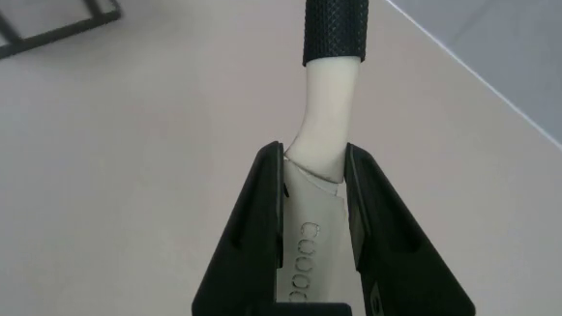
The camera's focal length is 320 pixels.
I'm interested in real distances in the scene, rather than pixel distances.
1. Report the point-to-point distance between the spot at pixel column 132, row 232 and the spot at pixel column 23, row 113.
5.9 inches
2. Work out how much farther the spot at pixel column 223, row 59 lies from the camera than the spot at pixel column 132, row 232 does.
3.8 inches
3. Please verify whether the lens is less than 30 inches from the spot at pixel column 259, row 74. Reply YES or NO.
YES
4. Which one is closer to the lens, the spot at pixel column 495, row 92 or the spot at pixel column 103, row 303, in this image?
The spot at pixel column 103, row 303
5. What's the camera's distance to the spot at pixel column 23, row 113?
11.3 inches
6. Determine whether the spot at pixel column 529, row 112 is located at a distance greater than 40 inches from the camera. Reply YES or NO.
NO
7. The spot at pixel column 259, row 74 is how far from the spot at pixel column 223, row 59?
1.7 inches
